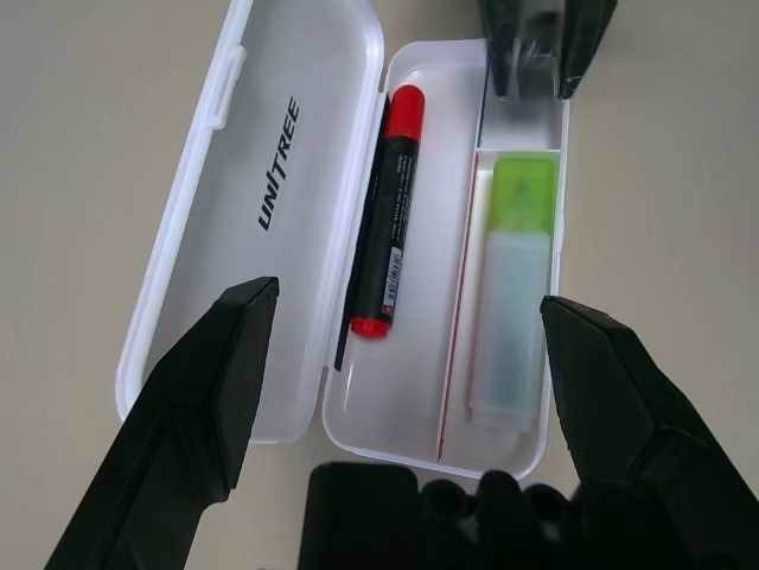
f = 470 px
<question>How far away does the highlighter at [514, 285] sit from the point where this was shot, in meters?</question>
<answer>0.193 m, roughly.</answer>
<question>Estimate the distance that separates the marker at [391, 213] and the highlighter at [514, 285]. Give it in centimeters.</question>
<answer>That's roughly 6.2 cm.</answer>
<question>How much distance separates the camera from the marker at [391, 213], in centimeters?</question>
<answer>Around 20.8 cm.</answer>
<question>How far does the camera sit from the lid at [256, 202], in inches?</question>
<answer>Its depth is about 6.5 in.</answer>
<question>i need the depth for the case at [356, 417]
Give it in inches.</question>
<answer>Close to 7.7 in.</answer>
